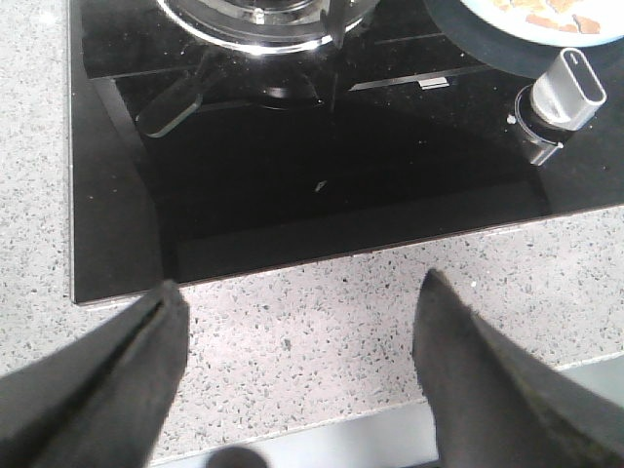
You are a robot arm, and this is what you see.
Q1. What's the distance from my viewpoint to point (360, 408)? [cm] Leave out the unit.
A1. 24.8

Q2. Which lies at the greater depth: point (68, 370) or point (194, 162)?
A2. point (194, 162)

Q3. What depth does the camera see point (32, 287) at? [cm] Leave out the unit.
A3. 26.5

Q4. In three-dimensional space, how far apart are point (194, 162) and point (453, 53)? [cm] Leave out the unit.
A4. 20.4

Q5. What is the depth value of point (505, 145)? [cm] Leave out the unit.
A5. 31.9

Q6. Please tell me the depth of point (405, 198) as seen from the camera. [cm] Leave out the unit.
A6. 29.8

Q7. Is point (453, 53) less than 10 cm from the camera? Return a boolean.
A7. False

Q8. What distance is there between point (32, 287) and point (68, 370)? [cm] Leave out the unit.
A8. 22.5

